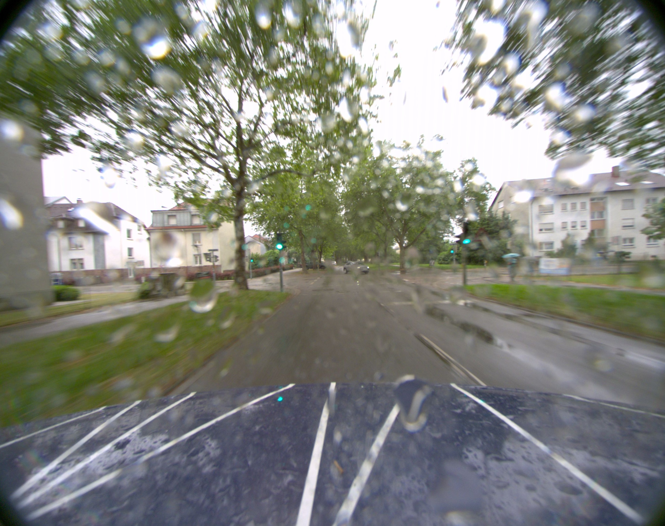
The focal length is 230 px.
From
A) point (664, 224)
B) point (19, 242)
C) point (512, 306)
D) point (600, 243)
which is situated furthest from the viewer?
point (600, 243)

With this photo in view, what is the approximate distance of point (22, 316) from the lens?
9671 millimetres

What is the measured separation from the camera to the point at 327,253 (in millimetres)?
63042

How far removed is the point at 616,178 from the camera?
36306 mm

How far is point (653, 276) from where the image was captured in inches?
648

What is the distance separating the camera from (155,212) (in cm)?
3284

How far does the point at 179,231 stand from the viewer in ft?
108

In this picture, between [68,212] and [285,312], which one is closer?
[285,312]

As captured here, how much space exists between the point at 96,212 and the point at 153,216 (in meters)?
11.3

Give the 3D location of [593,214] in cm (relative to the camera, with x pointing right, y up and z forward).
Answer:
(3870, 765, 3480)

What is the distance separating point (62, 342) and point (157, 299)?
8.84 metres

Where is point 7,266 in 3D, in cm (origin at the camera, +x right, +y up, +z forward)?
(-1475, -4, 1057)

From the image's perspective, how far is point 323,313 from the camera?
7.85 meters

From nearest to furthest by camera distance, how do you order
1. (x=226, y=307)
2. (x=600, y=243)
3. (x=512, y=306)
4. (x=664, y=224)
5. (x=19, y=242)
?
(x=512, y=306) < (x=226, y=307) < (x=19, y=242) < (x=664, y=224) < (x=600, y=243)

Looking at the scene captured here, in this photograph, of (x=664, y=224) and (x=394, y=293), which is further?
(x=664, y=224)

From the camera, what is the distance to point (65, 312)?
33.7ft

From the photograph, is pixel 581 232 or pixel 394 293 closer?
pixel 394 293

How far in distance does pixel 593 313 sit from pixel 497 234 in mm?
35037

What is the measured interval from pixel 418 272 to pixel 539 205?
23241mm

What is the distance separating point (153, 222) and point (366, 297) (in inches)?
1398

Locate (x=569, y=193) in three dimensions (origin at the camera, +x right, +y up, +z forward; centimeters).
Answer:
(3432, 1049, 3404)

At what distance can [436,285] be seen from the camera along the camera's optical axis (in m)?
15.2

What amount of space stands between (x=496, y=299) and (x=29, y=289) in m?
20.8
